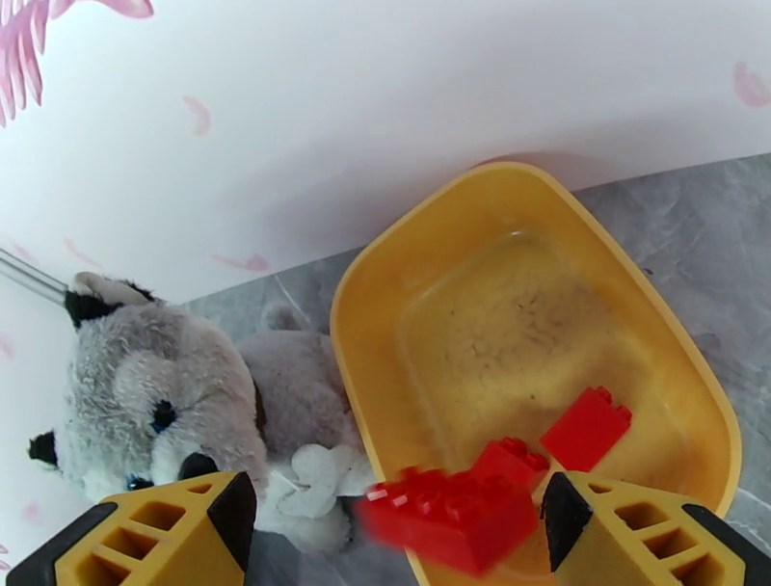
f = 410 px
**Question:** If the wrist turned the camera away from the plush husky, would it be turning left or right?
**Answer:** Right

**Question:** After exchanging the two side halves of this picture, would the right half contain the plush husky?
**Answer:** Yes

